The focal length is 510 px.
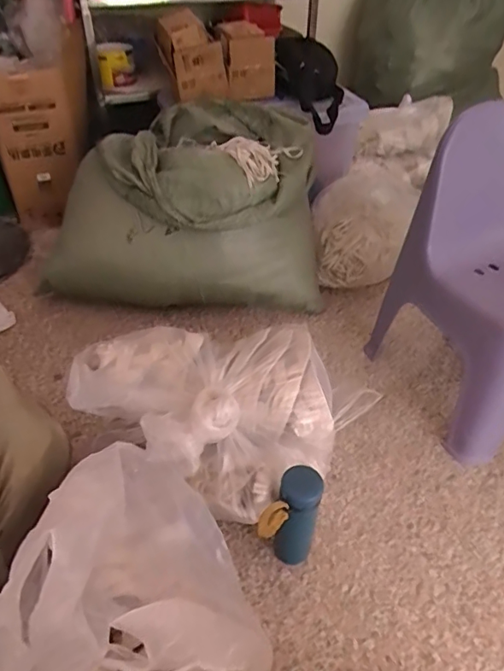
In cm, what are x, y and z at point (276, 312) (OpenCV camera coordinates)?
(6.3, -5.9, 133.2)

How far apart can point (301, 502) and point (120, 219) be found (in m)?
0.791

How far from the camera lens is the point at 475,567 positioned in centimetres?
89.0

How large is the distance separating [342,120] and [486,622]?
1.190 meters

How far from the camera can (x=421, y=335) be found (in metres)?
1.305

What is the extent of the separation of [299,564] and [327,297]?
2.362ft

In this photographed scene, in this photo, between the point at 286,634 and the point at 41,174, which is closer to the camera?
the point at 286,634

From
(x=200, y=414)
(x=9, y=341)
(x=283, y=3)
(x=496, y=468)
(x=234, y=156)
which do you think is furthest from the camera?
(x=283, y=3)

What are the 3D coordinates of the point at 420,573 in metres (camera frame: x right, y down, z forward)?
(0.291, 0.410, 0.884)

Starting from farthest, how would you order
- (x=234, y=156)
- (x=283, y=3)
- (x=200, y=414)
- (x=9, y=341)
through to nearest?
(x=283, y=3) → (x=9, y=341) → (x=234, y=156) → (x=200, y=414)

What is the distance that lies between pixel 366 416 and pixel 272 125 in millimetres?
753

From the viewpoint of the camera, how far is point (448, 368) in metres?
1.233

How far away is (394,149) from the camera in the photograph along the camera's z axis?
170.8cm

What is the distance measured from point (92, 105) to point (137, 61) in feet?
0.605

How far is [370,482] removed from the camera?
3.314 ft

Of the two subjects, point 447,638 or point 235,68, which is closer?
point 447,638

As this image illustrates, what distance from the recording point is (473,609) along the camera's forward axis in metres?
0.839

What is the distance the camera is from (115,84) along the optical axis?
4.773ft

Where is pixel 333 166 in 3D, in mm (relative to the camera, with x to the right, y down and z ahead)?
(234, -484, 1478)

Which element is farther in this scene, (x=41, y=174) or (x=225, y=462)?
(x=41, y=174)

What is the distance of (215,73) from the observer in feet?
4.435

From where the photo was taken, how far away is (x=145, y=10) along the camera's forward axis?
130.7 cm

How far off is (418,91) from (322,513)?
1521 millimetres
